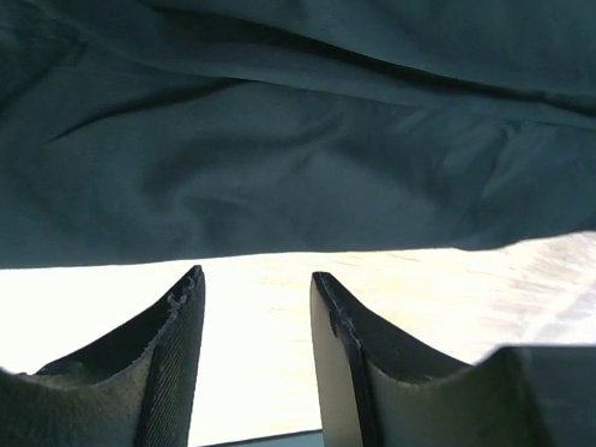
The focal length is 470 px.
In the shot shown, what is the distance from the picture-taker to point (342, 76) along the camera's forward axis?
0.173 metres

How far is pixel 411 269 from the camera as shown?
0.320m

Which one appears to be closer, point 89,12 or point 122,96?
point 89,12

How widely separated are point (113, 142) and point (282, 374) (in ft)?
0.765

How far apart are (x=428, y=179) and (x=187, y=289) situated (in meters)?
0.167

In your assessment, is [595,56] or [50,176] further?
[595,56]

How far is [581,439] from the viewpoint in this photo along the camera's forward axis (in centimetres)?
3.2

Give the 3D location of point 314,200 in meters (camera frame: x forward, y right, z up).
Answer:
(0.218, 0.007, 0.011)

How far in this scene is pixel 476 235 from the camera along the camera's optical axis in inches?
11.84

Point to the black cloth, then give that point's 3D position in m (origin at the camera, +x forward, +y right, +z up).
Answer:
(246, 143), at (0.178, -0.020, 0.031)

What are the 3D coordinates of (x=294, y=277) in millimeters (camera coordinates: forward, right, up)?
(266, -2, -30)

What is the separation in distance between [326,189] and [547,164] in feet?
0.531

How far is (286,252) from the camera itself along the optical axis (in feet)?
0.782

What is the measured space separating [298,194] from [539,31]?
13.1 cm

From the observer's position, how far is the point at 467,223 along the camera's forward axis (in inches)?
11.40

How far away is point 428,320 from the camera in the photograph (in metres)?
0.388

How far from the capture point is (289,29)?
15.8 centimetres

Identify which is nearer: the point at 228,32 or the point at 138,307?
the point at 228,32
